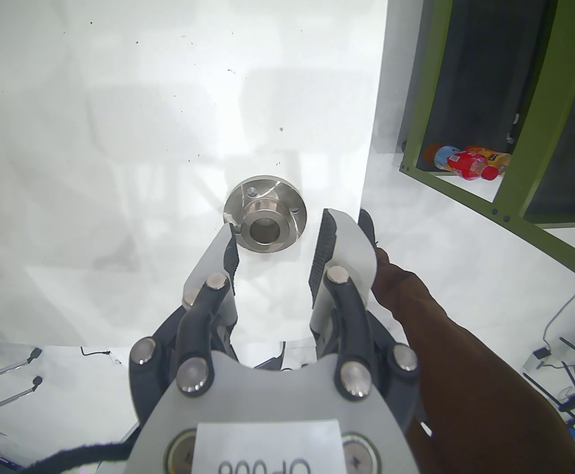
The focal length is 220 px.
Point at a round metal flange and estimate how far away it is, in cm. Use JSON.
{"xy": [265, 214], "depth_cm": 13.1}
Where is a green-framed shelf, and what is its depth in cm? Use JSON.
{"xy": [417, 111], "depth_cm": 55.9}
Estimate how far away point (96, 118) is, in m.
0.122
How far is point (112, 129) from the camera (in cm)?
12.6
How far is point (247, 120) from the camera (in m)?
0.126
